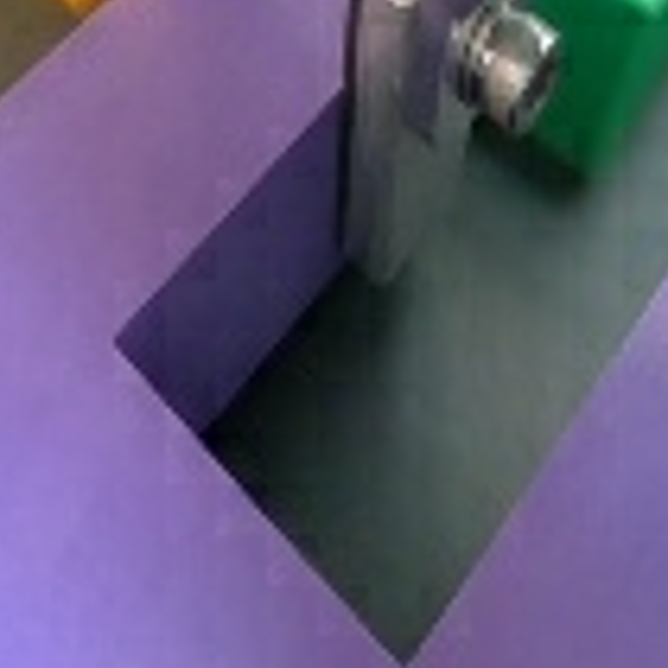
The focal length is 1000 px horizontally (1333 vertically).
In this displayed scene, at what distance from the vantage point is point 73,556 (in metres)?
0.105

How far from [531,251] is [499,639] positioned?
0.070 m

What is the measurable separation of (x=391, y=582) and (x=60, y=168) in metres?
0.061

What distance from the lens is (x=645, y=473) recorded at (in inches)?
4.39

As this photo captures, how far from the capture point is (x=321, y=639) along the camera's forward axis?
0.102 m

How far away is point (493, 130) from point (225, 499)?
8.5 centimetres

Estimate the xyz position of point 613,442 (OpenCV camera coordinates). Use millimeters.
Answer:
(31, 9, 113)

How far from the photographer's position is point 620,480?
4.38 inches

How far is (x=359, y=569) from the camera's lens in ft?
0.455

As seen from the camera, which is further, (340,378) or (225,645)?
(340,378)

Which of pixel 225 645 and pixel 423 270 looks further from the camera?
pixel 423 270

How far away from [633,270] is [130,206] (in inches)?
3.27

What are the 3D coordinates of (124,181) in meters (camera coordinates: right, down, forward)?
(-0.027, -0.015, 0.126)

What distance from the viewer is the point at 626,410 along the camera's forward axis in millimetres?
115

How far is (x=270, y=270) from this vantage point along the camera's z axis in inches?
5.56

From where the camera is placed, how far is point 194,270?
0.407 ft

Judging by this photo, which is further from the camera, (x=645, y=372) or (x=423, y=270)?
(x=423, y=270)

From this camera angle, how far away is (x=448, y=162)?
150mm

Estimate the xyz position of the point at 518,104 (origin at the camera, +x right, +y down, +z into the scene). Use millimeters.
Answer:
(23, -22, 126)

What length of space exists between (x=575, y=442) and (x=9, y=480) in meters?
0.063
